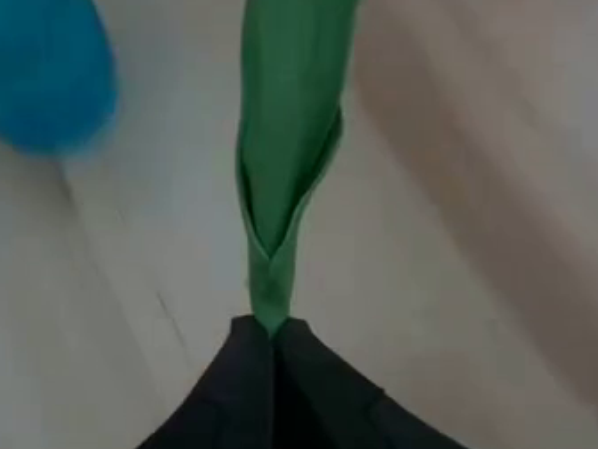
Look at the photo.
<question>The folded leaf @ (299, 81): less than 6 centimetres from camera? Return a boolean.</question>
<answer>False</answer>
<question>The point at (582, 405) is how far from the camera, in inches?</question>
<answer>Approx. 7.4 inches.</answer>
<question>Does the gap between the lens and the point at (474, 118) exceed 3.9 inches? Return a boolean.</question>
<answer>True</answer>
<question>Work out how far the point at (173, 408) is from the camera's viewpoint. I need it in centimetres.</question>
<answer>Approx. 18.7 centimetres.</answer>
